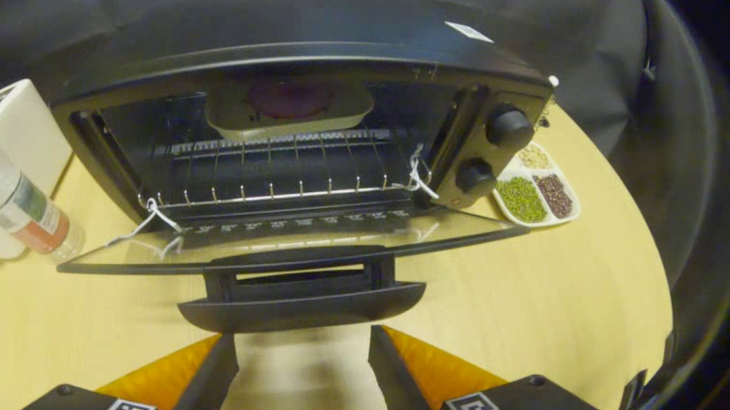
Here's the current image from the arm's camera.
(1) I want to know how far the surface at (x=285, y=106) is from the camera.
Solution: 10.5 inches
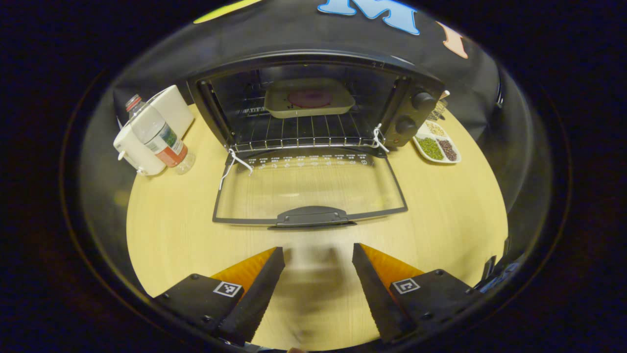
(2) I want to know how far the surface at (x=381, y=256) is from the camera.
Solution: 4.4 inches
